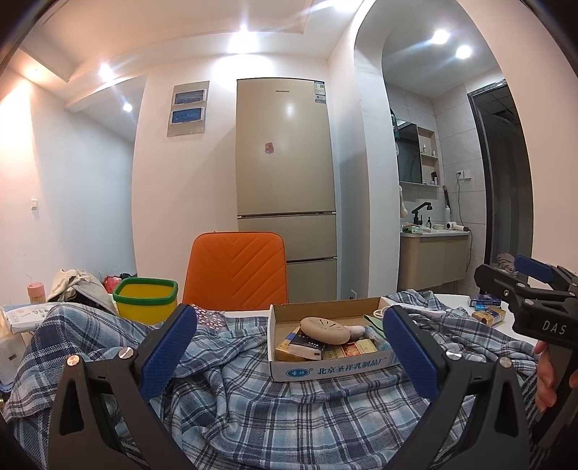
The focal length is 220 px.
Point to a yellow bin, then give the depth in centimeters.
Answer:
(146,298), 34.4 centimeters

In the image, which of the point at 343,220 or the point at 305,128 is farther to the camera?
the point at 343,220

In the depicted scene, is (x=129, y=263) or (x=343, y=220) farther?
(x=129, y=263)

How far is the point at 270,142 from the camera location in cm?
109.3

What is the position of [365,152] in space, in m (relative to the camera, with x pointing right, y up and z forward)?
(0.495, 0.571, 1.280)

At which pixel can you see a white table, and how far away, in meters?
(466, 302), 0.440 meters

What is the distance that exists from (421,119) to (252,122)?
73.34 inches

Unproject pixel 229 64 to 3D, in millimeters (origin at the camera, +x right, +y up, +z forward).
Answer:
(-514, 1553, 1442)

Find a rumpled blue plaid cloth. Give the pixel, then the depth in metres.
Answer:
[253, 409], 0.203 metres

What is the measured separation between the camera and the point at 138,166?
56.75 inches

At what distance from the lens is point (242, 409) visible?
0.658ft

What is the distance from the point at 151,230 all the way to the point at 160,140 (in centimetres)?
73.7

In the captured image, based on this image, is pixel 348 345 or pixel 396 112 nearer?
pixel 348 345

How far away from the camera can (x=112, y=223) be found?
8.271ft

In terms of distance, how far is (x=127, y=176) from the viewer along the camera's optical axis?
277.2 centimetres

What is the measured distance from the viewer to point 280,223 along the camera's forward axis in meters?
1.147

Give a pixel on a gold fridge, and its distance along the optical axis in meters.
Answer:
[285, 188], 1.132 meters

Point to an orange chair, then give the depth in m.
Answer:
[237, 268], 0.719 m

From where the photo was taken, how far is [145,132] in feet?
4.641

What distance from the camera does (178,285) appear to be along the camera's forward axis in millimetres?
1602

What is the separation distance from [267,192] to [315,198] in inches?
10.17

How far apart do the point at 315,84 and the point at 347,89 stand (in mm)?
433
